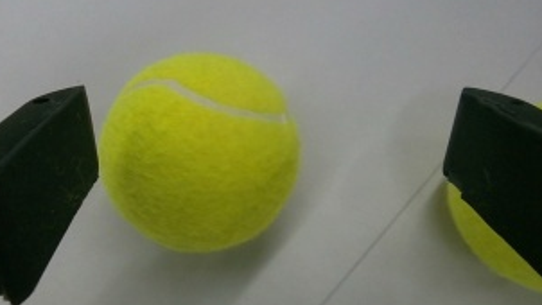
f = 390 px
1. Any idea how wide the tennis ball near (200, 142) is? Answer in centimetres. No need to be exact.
6
